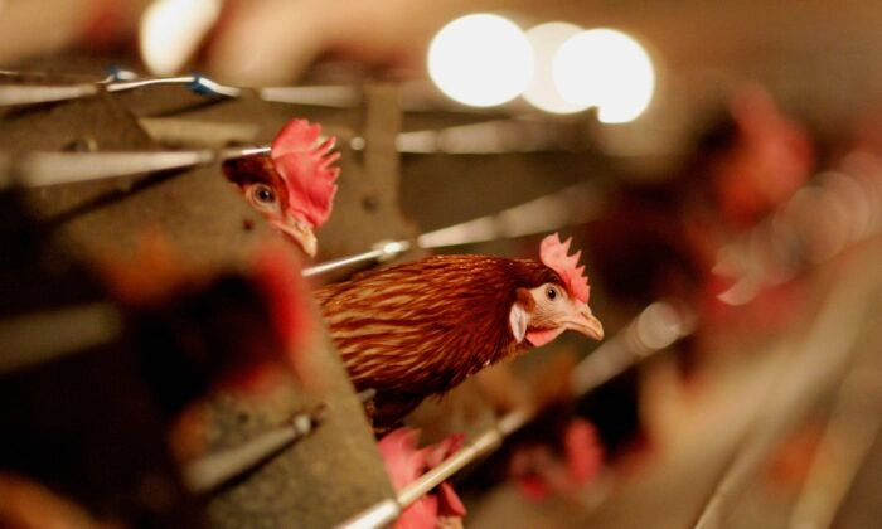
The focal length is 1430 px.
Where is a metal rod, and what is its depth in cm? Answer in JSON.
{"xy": [492, 226], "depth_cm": 92.7}
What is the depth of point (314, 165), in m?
0.767
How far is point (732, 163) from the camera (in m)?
1.337
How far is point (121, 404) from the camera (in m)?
0.596
